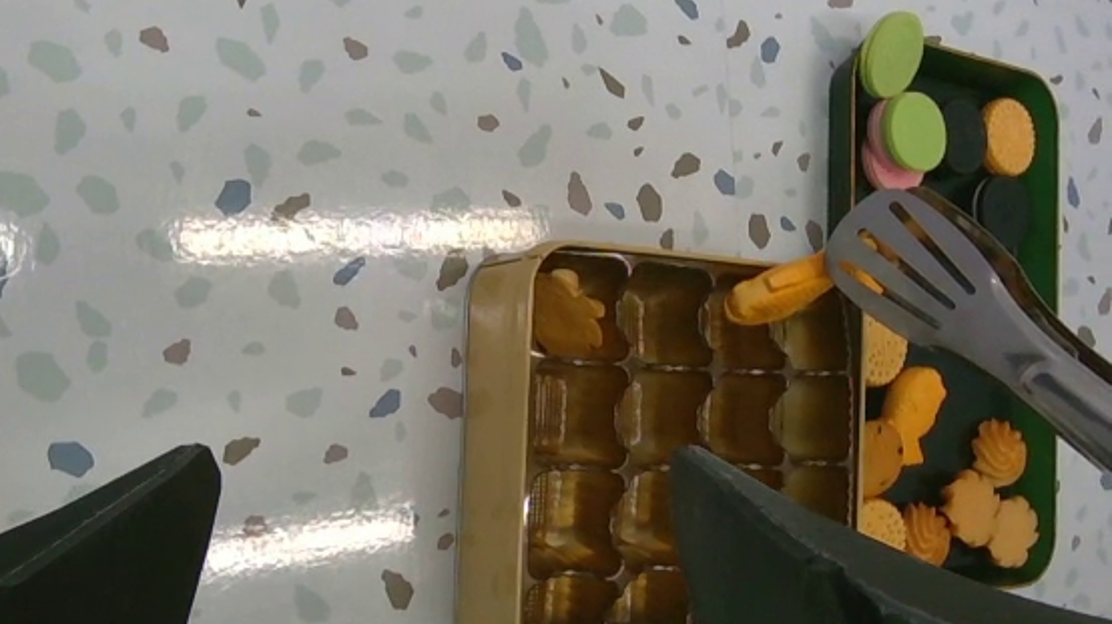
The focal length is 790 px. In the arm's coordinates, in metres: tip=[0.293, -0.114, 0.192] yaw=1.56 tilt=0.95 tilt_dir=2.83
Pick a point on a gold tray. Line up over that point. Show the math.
Gold tray: at (571, 580)
Spot straight below the gripper: (284, 411)
Offset right in the image ≈ 0.119 m
Offset up in the image ≈ -0.074 m
Image right, in the arm's axes = (cos(yaw), sin(yaw)) = (cos(1.56), sin(1.56)) = (0.011, 1.000)
Image up, in the arm's axes = (-sin(yaw), cos(yaw)) = (-1.000, 0.011)
Move = offset right × image right + offset up × image up = 0.119 × (0.011, 1.000) + (-0.074) × (-1.000, 0.011) = (0.075, 0.118) m
Target = tip + move = (0.293, -0.114) + (0.075, 0.118) = (0.368, 0.004) m
Distance to move = √(0.075² + 0.118²) = 0.140 m
Lined up already (within 0.02 m)? 0.140 ≥ 0.02, so no
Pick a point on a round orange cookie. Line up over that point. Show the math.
Round orange cookie: at (972, 504)
Spot straight below the gripper: (284, 411)
Offset right in the image ≈ 0.393 m
Offset up in the image ≈ -0.060 m
Image right, in the arm's axes = (cos(yaw), sin(yaw)) = (cos(1.56), sin(1.56)) = (0.011, 1.000)
Image up, in the arm's axes = (-sin(yaw), cos(yaw)) = (-1.000, 0.011)
Move = offset right × image right + offset up × image up = 0.393 × (0.011, 1.000) + (-0.060) × (-1.000, 0.011) = (0.064, 0.392) m
Target = tip + move = (0.293, -0.114) + (0.064, 0.392) = (0.357, 0.278) m
Distance to move = √(0.064² + 0.392²) = 0.397 m
Lined up already (within 0.02 m)? 0.397 ≥ 0.02, so no
